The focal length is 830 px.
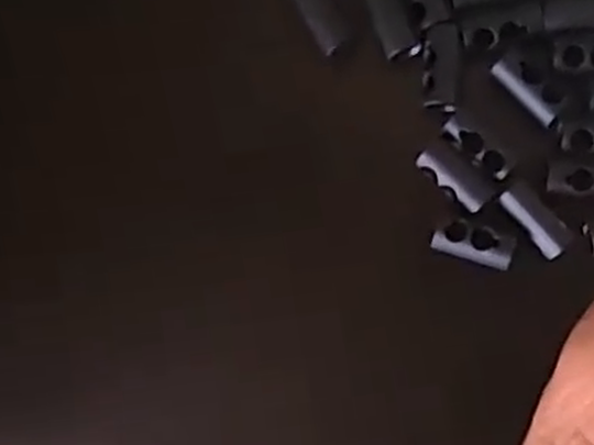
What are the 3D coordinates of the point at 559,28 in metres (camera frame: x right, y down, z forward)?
(0.058, -0.043, 0.180)

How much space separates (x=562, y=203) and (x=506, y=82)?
0.097 feet

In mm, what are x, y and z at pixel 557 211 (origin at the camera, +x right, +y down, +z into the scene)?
(57, -2, 178)

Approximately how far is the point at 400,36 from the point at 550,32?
0.033 metres

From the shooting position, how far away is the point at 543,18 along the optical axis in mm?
180

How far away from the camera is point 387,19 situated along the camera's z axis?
18.7cm

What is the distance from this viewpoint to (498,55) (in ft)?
0.599

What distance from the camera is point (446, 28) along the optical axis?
18.4cm

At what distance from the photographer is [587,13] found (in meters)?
0.180

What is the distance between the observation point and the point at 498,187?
0.181 metres

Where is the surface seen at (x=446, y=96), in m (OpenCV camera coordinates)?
(0.034, -0.028, 0.185)

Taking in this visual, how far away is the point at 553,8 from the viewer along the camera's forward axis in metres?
0.181

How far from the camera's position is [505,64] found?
0.595ft

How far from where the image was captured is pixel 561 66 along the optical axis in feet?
0.587
